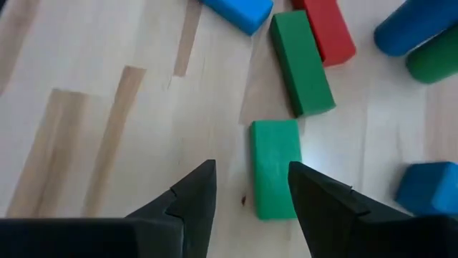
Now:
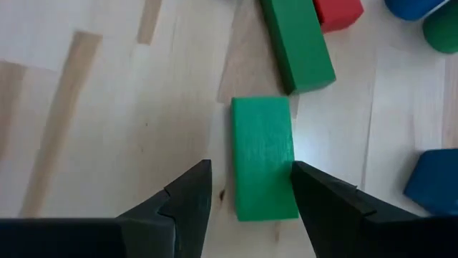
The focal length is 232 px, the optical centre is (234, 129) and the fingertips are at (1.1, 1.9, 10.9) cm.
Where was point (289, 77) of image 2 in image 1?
[297, 103]
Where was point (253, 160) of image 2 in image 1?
[269, 170]
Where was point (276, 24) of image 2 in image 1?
[286, 60]
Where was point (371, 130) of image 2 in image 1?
[366, 147]
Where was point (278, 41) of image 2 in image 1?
[288, 74]
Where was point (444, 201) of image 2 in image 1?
[430, 208]
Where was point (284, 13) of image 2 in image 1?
[292, 53]
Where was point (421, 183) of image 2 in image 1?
[410, 192]
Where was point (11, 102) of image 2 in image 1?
[74, 123]
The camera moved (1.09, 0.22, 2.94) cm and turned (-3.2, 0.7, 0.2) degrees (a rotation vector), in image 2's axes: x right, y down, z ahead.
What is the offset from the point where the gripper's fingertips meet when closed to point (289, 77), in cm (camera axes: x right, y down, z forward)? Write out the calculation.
Match in image 1: (297, 103)
Lens distortion: small
Corrected for the turn = (297, 103) rotated by (3.2, -0.7, -0.2) degrees = (294, 90)
Disparity in y = 90 − 77 = 13 px
Pixels from centre = 90 − 129 = -39 px
Depth = (focal length × move down − pixels from centre × move ahead) ÷ disparity = (232 × 0.22 − (-39) × 2.94) ÷ 13 = (51.04 − (-114.66)) ÷ 13 = 165.7 ÷ 13 = 12.7 cm
Right of the camera = (x − centre x) × depth ÷ focal length = (289 − 234) × 12.7 ÷ 232 = 3.0 cm
Down from the camera = (y − centre y) × depth ÷ focal length = (77 − 129) × 12.7 ÷ 232 = -2.8 cm
From the fingertips = (right, down, depth) − fingertips = (3.0, -2.8, 12.7) − (1.1, 1.9, 10.9) = (1.9, -4.7, 1.8) cm
Is that point where the fingertips would close? no
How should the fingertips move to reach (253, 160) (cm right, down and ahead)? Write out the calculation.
Match in image 1: (269, 170)
Lens distortion: small
Corrected for the turn = (269, 170) rotated by (3.2, -0.7, -0.2) degrees = (266, 157)
Disparity in x = 266 − 253 = 13 px
Pixels from centre = 266 − 234 = 32 px
Depth = (focal length × move right − pixels from centre × move ahead) ÷ disparity = (232 × 1.09 − 32 × 2.94) ÷ 13 = (252.88 − 94.08) ÷ 13 = 158.8 ÷ 13 = 12.2 cm
Right of the camera = (x − centre x) × depth ÷ focal length = (253 − 234) × 12.2 ÷ 232 = 1.0 cm
Down from the camera = (y − centre y) × depth ÷ focal length = (160 − 129) × 12.2 ÷ 232 = 1.6 cm
From the fingertips = (right, down, depth) − fingertips = (1.0, 1.6, 12.2) − (1.1, 1.9, 10.9) = (-0.1, -0.3, 1.3) cm
Is that point where the fingertips would close? maybe
